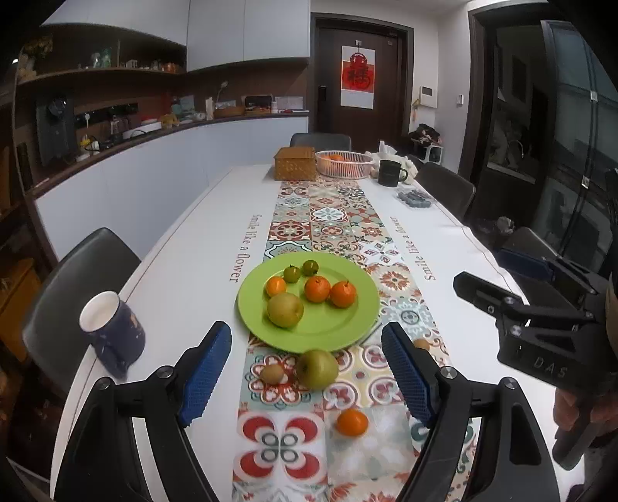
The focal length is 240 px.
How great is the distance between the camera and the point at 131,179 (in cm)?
90.2

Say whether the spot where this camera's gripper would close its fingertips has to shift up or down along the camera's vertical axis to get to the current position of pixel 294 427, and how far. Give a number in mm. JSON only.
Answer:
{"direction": "down", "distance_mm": 149}

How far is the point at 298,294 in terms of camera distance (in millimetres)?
385

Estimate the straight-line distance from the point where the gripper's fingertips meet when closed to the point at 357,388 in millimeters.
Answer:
186

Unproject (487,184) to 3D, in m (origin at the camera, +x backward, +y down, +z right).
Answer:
(-1.555, -0.691, 1.591)

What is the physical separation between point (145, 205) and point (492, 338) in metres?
1.48

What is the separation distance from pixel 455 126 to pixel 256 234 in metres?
2.01

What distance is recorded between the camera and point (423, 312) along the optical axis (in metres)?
0.36

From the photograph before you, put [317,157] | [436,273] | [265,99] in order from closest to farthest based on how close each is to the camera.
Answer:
[436,273] → [317,157] → [265,99]

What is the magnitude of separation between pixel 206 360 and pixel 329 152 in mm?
1123

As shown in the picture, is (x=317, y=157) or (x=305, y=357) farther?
(x=317, y=157)

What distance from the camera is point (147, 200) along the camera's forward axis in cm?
106.9

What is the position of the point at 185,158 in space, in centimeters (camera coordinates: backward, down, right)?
(-142.4, -74.8, -86.7)

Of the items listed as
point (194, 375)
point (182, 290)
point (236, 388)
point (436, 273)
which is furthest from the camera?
point (436, 273)

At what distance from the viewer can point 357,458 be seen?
0.19 meters

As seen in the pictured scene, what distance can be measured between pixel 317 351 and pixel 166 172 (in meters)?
1.46

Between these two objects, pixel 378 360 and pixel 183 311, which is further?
pixel 183 311

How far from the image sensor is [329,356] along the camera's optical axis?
0.827ft

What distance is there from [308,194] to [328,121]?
68.07 inches

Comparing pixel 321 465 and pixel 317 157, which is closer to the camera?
pixel 321 465

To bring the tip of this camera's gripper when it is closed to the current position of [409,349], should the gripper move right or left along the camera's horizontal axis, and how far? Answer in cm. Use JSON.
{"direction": "right", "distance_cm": 4.4}

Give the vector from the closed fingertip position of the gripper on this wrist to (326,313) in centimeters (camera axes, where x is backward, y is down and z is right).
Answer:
(-22.2, 4.2, 3.1)

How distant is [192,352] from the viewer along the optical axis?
0.287 feet

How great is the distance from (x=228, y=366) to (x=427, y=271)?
0.41 m

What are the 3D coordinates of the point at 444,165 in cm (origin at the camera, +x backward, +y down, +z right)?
(-175.9, -88.0, 125.2)

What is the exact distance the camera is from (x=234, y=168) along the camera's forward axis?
3.557 feet

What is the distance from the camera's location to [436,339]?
1.022ft
